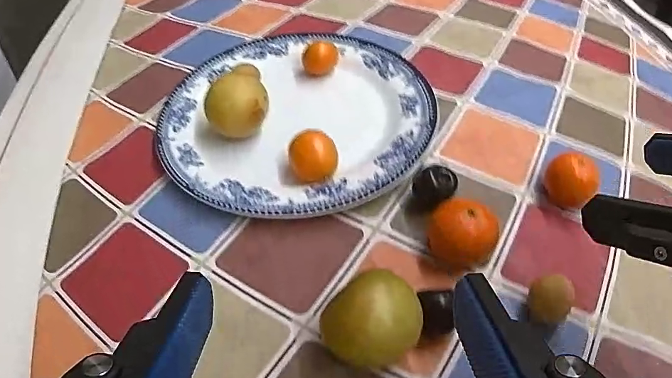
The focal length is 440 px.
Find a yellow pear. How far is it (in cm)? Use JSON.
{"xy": [237, 106], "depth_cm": 29.7}
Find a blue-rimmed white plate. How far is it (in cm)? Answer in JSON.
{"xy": [367, 112], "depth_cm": 34.3}
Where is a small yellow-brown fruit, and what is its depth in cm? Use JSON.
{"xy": [552, 298], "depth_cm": 20.5}
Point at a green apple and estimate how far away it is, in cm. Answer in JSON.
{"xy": [372, 318], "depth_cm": 18.0}
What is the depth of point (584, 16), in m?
0.491
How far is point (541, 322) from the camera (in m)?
0.215
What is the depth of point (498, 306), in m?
0.095
